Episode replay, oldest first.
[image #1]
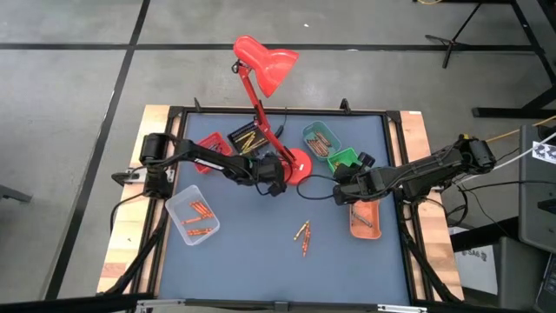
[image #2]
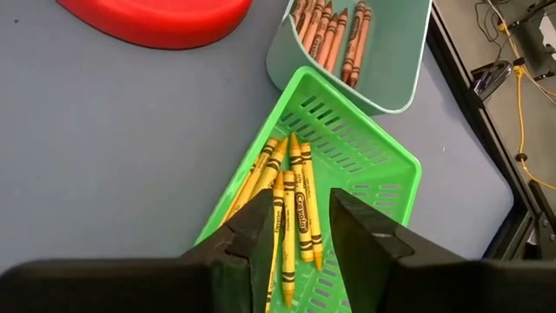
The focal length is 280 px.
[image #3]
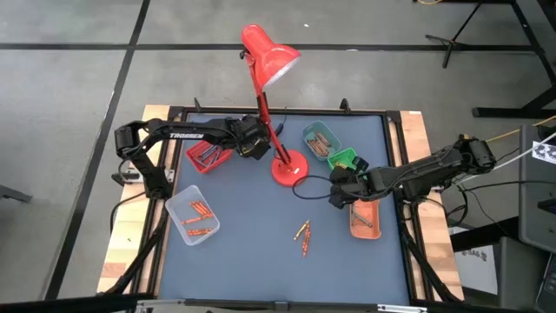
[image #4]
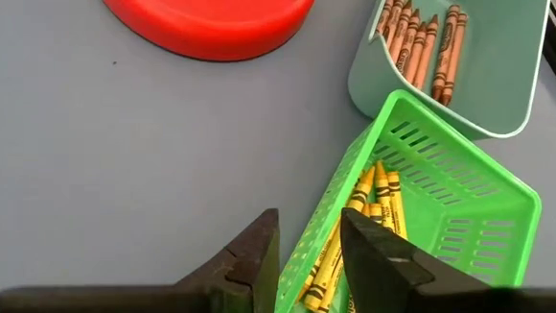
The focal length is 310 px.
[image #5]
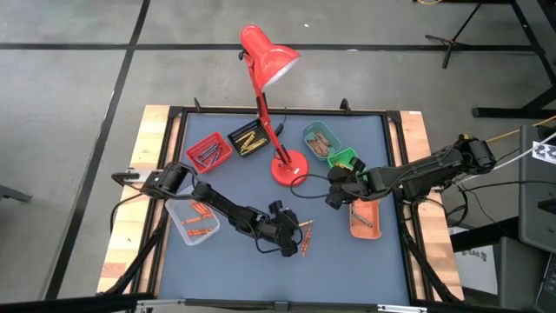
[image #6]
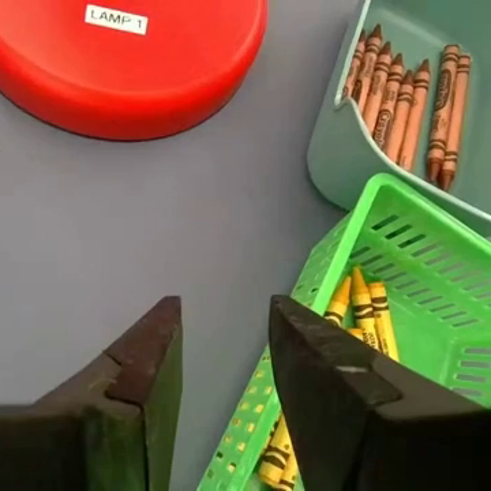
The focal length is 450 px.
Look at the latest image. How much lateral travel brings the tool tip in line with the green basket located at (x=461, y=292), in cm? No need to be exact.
right by 11

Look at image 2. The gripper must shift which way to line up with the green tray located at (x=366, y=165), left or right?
right

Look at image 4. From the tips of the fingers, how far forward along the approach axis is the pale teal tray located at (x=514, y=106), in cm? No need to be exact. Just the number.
10

